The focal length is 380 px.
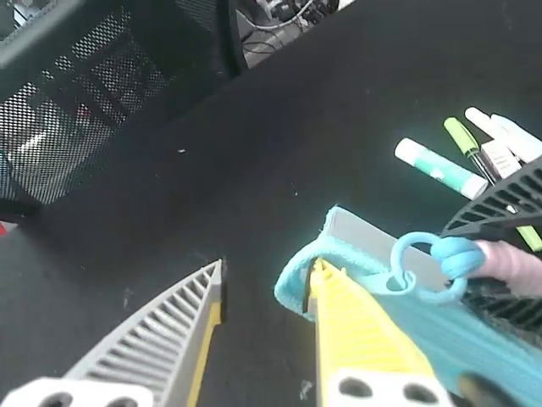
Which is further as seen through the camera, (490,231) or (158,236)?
(158,236)

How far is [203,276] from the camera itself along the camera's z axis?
12.0 centimetres

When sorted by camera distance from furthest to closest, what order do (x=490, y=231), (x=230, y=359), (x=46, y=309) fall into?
(x=46, y=309) → (x=230, y=359) → (x=490, y=231)

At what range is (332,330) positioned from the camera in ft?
0.332

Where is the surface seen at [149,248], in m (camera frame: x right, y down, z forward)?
(-0.131, 0.058, 0.448)

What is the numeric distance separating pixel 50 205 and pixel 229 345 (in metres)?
0.360

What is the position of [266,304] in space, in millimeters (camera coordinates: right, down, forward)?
(4, 100, 362)

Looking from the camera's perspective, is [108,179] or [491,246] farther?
[108,179]

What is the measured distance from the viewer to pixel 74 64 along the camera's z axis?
43.0 cm

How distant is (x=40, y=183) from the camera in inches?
20.25

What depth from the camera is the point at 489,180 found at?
33.1 cm

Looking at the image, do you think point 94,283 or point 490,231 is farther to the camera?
point 94,283

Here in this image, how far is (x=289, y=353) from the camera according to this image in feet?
1.095

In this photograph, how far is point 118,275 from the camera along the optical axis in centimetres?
44.7

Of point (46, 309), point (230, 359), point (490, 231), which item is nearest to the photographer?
point (490, 231)

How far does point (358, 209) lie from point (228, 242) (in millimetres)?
140

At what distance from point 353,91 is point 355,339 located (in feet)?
1.259

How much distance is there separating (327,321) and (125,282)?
1.250 ft

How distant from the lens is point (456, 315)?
0.536 feet

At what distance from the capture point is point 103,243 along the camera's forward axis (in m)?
0.480

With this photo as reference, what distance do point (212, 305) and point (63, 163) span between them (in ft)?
1.557

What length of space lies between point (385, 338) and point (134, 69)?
46.2 cm

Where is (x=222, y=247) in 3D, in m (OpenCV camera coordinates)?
(-0.042, 0.052, 0.410)
